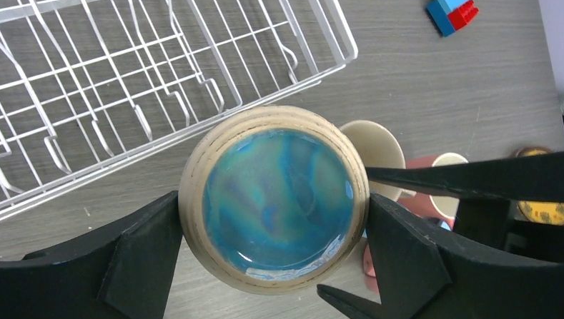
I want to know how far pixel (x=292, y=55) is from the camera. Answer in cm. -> It's roughly 43.0 centimeters from the lens.
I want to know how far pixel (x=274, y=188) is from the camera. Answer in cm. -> It's roughly 12.6 centimeters from the lens.
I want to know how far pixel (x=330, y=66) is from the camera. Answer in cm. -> It's roughly 45.4 centimeters from the lens.
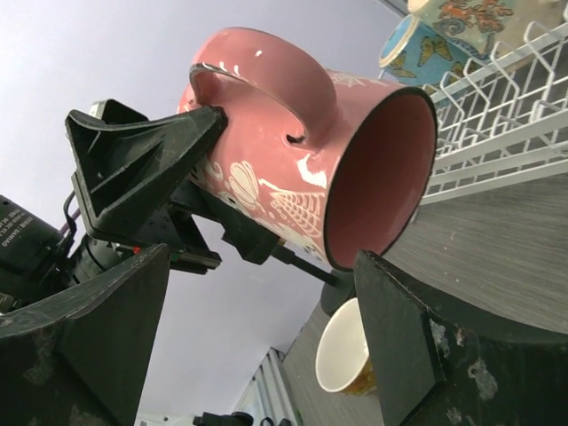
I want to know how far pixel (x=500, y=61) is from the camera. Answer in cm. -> It's roughly 44.5 centimeters from the lens.
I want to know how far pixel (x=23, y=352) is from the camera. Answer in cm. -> It's roughly 5.9 centimeters from the lens.
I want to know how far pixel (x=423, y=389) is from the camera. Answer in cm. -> It's roughly 8.5 centimeters from the lens.
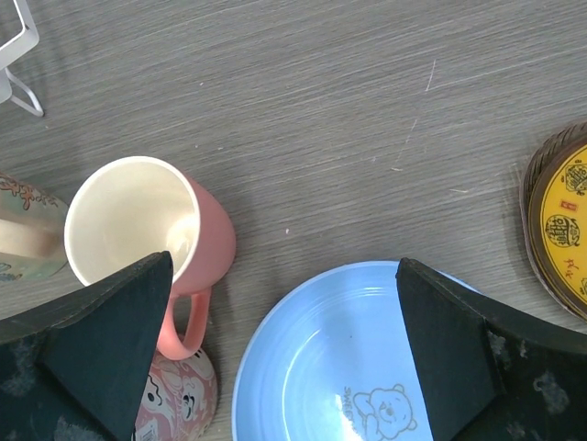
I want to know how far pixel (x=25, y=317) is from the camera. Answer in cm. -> It's roughly 8.6 centimeters from the lens.
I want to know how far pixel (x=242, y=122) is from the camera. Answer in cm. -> It's roughly 33.2 centimeters from the lens.
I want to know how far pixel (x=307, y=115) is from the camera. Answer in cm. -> It's roughly 32.3 centimeters from the lens.
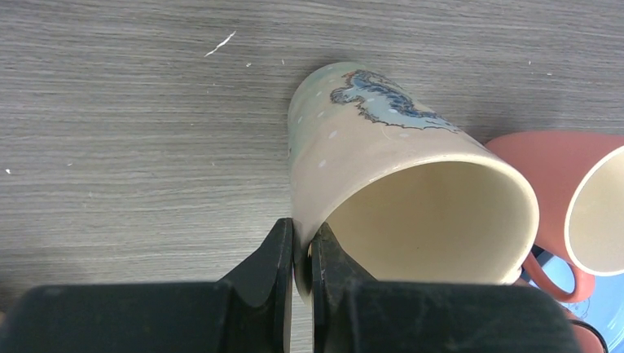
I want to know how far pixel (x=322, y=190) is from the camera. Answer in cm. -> It's roughly 12.1 centimeters from the lens.
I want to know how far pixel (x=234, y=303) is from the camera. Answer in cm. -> It's roughly 4.1 centimeters from the lens.
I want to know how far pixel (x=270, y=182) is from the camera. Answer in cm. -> It's roughly 25.9 centimeters from the lens.
